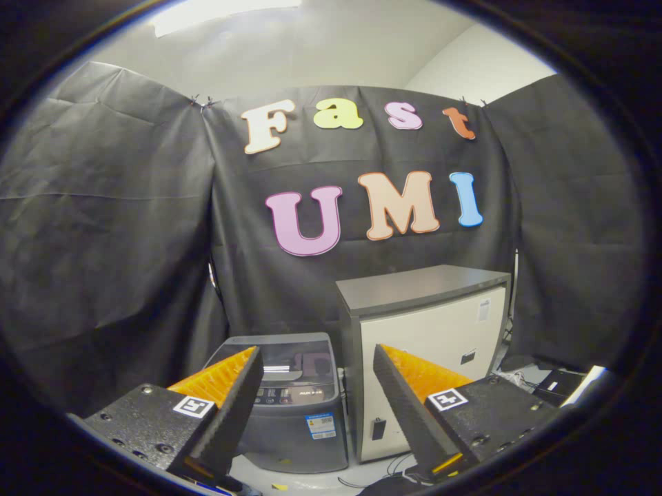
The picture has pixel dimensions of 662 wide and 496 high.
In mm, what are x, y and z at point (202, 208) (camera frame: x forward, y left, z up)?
(748, 484, 178)

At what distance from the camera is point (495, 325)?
36.4 cm

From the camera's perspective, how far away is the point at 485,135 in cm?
93.8

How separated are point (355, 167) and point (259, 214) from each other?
0.428m

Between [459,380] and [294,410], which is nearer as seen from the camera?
[459,380]

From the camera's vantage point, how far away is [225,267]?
2.581 feet

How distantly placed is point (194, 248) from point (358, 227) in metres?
0.610

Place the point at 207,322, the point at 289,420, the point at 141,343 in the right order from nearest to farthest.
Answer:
the point at 289,420 → the point at 141,343 → the point at 207,322

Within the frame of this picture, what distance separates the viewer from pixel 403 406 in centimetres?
7.4

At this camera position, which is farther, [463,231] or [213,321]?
[463,231]

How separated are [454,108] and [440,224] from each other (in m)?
0.903

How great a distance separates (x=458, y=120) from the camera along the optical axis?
938 millimetres

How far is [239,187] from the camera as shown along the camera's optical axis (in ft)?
2.656

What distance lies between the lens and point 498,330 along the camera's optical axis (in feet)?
1.202

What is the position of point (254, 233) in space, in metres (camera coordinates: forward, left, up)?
(0.813, 0.287, 0.063)

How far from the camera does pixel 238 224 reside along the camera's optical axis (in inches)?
31.43

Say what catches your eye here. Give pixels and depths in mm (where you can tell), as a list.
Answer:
- pale cabinet [432,331]: 350 mm
- sticker [321,425]: 350 mm
- washing machine [294,406]: 360 mm
- floor [314,479]
- black cloth wall [101,241]

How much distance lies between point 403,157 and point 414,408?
1.006 meters
